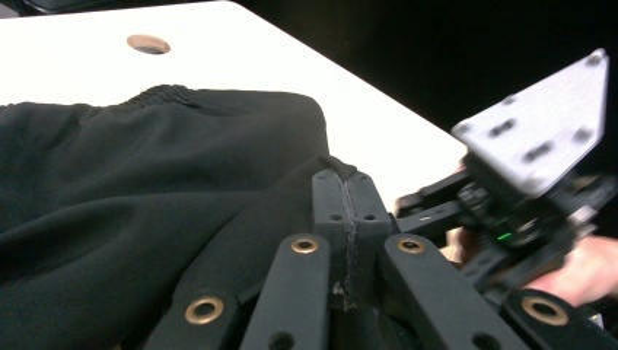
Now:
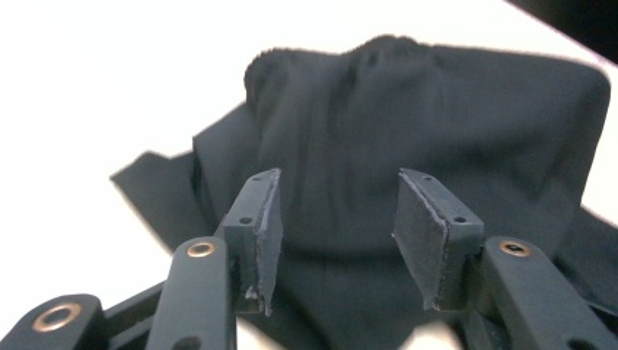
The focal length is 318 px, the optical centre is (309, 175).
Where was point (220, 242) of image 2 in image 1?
on the gripper
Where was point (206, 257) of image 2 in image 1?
on the gripper
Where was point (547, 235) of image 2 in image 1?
hidden
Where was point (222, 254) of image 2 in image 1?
on the gripper
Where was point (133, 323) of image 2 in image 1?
on the gripper
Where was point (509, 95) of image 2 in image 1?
[305, 144]
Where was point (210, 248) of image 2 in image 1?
on the gripper
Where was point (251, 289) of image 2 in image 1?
on the gripper
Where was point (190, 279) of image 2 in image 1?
on the gripper
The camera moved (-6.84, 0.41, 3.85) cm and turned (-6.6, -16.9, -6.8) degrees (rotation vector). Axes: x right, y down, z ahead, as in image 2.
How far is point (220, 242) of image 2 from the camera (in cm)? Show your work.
Match in image 1: it moves with the camera, so can't triangulate
Depth by eye ≈ 7.1 cm
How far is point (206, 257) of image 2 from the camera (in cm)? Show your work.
Match in image 1: it moves with the camera, so can't triangulate
Depth by eye ≈ 6.7 cm
